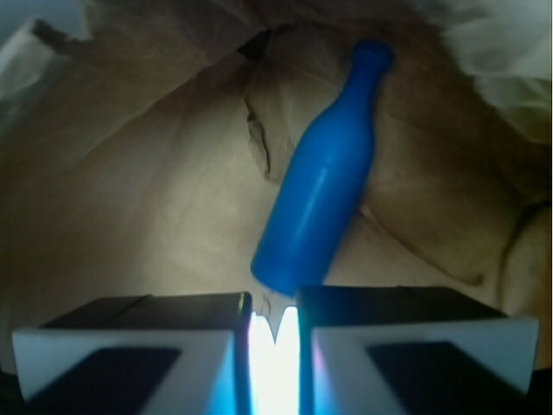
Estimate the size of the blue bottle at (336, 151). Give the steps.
Real size: about 10.9 cm
Endpoints: (282, 293), (379, 42)
Size in the image = sqrt((379 - 282)^2 + (293 - 42)^2) = 269 px
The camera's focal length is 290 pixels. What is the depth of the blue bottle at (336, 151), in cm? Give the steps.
Distance from the camera = focal length * real size / size in the image = 290 * 10.9 / 269 = 11.8 cm
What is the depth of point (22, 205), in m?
0.10
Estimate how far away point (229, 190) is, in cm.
14.6
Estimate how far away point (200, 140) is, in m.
0.14
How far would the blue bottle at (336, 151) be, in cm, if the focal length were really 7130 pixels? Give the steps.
Distance from the camera = focal length * real size / size in the image = 7130 * 10.9 / 269 = 288.9 cm
